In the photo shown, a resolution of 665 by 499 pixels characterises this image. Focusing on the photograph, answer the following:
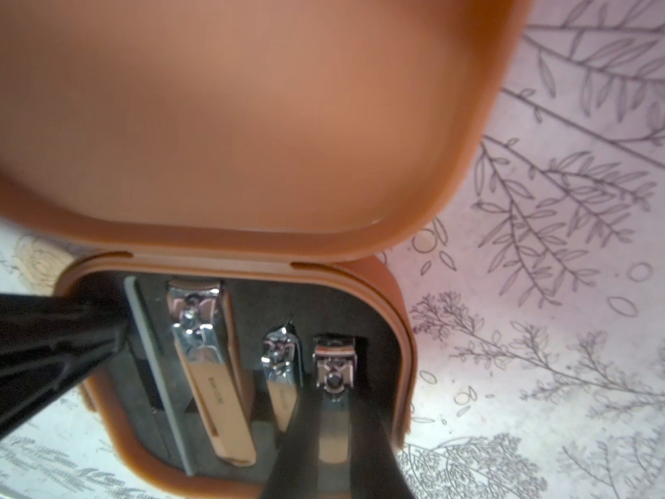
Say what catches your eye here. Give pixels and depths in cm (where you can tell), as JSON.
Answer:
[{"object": "flat grey nail file", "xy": [151, 359], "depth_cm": 9.2}, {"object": "small slanted-tip clipper", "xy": [283, 371], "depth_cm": 8.9}, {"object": "big rose-gold metal clipper", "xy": [208, 368], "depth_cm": 8.6}, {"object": "small straight-edged metal clipper", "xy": [333, 368], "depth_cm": 8.6}, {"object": "brown rounded-square plastic case", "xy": [405, 344], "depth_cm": 8.1}, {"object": "black foam insert", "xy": [250, 311]}]

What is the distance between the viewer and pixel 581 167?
0.071m

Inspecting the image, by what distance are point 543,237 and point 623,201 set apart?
2.0 centimetres

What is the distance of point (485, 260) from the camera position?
0.084 metres

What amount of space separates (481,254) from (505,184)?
0.020 meters

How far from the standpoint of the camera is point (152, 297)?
0.272 ft

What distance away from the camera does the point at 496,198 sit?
0.077 m

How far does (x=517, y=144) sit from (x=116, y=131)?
0.103 meters

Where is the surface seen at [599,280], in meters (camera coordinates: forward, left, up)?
(0.083, -0.080, -0.009)

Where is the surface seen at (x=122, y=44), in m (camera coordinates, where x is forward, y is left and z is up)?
(0.063, 0.048, 0.044)

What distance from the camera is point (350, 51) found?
0.062m

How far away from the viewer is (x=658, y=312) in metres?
0.086

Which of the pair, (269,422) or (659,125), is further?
(269,422)

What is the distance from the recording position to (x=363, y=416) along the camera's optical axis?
0.257 feet

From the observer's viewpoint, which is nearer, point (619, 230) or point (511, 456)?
point (619, 230)

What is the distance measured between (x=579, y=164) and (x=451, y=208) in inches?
1.26

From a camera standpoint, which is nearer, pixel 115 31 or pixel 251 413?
pixel 115 31

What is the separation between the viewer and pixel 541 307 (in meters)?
0.089
